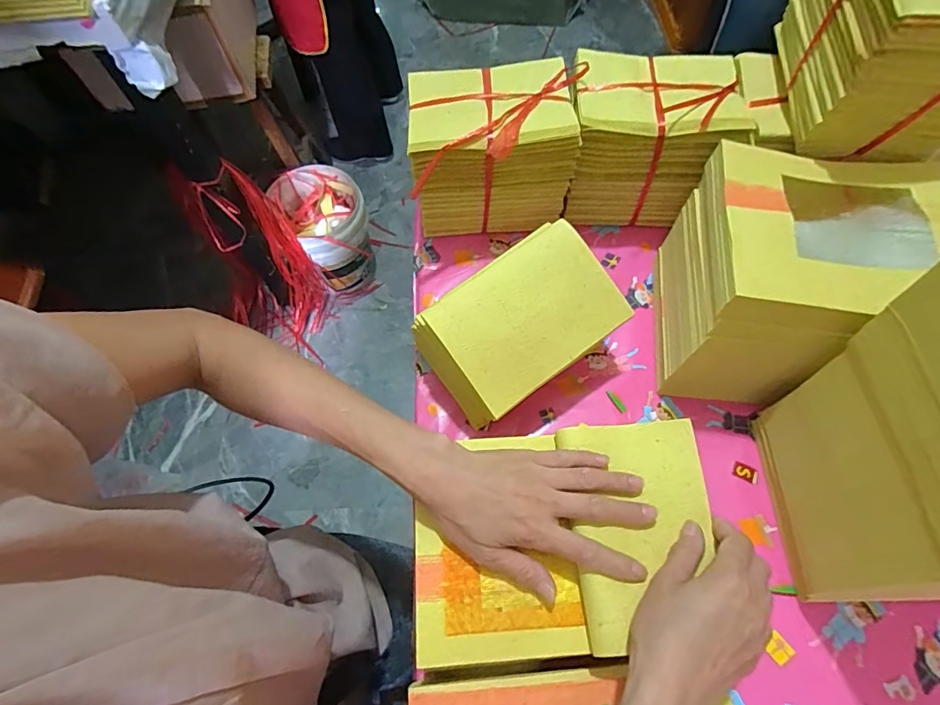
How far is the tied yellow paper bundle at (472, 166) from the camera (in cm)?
52.4
